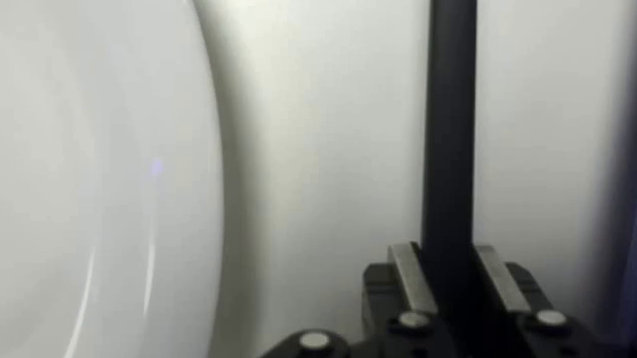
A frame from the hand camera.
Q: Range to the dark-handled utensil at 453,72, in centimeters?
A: The dark-handled utensil at 453,72 sits about 16.7 cm away.
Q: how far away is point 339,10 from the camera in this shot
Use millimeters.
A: 193 mm, roughly.
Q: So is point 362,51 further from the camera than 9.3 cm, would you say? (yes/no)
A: yes
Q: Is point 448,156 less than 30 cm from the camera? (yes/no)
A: yes
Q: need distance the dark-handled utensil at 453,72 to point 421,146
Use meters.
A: roughly 0.034 m
